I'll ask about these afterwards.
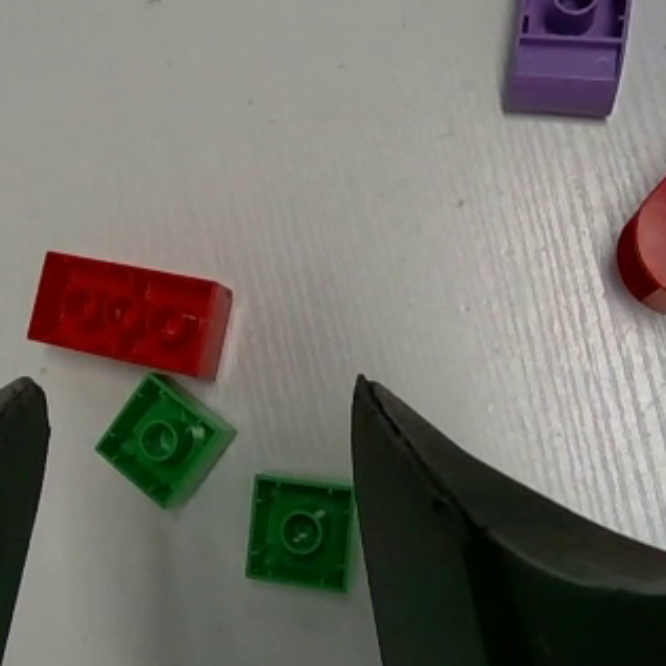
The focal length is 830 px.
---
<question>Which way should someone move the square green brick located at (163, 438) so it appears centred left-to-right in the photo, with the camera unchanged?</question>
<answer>right</answer>
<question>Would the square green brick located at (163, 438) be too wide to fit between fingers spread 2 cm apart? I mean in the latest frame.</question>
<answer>yep</answer>
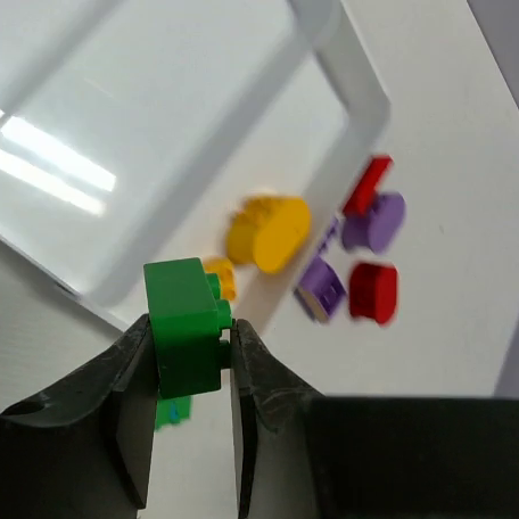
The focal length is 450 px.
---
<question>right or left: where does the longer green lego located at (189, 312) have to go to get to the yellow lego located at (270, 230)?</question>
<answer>right</answer>
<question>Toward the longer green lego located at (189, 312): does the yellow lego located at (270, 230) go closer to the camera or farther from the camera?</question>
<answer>closer</answer>
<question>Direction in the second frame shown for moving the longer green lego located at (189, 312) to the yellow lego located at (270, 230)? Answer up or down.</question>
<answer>up</answer>
